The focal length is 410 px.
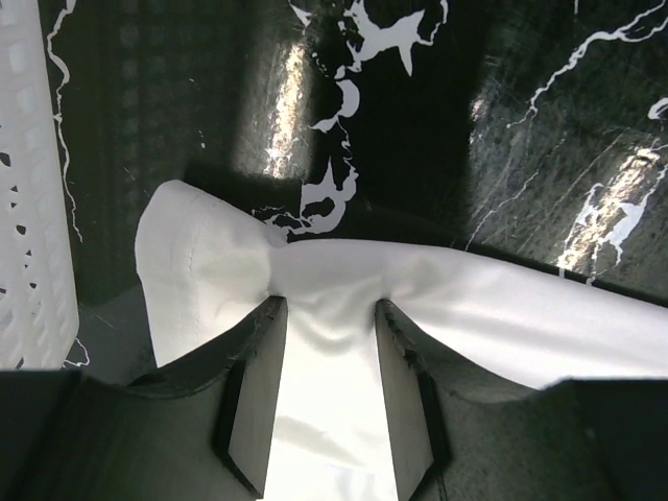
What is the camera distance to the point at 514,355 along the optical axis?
0.477 ft

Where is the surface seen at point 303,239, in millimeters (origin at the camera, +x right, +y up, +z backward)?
(-11, 5, -141)

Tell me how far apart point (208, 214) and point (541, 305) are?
0.11 metres

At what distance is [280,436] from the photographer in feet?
0.61

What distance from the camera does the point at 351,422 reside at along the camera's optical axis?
0.17 metres

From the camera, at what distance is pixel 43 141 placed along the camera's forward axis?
0.12 meters

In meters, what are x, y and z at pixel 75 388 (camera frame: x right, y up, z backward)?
(-0.022, -0.012, -0.035)

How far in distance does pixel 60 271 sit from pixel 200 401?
121 mm

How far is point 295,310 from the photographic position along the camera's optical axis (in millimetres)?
148

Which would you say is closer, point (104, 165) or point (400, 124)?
point (400, 124)

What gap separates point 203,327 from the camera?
0.522ft

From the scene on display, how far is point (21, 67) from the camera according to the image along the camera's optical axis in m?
0.11

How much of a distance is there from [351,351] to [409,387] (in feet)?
0.25

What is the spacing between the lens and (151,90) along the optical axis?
0.393 ft

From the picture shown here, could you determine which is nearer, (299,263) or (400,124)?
(400,124)

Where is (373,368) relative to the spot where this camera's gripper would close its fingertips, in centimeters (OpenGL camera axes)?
(1.6, -2.5, -0.8)

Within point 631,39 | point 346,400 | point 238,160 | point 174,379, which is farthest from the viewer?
point 346,400

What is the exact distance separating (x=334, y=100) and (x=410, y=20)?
0.03 meters

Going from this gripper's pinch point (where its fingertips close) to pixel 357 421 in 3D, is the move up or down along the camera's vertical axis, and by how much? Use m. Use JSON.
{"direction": "down", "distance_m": 0.052}

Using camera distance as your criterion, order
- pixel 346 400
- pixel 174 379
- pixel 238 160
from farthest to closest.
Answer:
pixel 346 400
pixel 238 160
pixel 174 379

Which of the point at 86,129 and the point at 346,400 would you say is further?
the point at 346,400

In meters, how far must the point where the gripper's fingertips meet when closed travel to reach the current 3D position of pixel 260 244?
0.04

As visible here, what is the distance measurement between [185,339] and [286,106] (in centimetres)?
10.3

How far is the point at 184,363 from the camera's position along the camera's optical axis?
8.4cm

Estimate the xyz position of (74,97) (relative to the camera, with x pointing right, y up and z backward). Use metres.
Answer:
(-0.081, 0.048, -0.124)

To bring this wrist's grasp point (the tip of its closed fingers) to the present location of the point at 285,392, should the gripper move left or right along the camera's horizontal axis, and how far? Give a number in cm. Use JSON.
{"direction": "left", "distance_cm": 1.9}

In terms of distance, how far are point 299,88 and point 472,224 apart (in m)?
0.07
